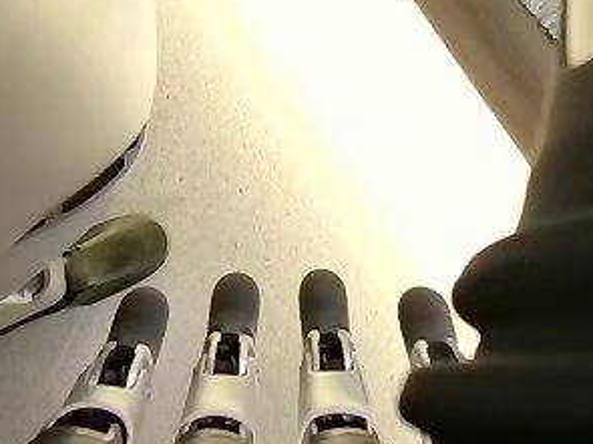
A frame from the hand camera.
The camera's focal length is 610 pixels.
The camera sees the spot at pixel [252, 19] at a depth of 26.4 inches.
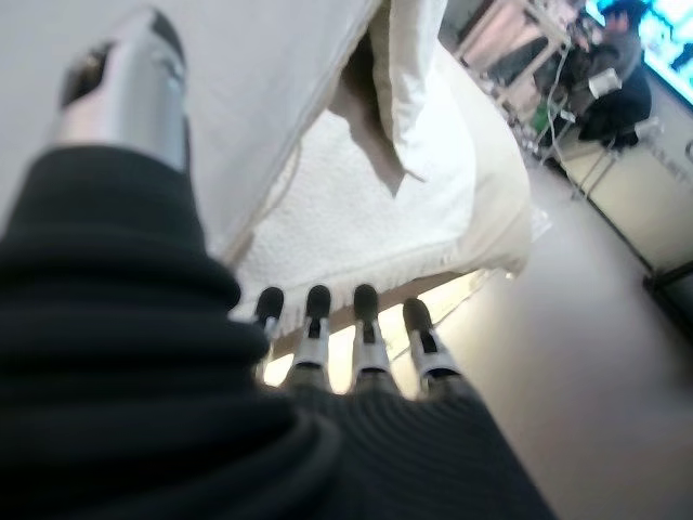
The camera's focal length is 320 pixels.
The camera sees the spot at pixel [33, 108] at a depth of 7.8 inches.
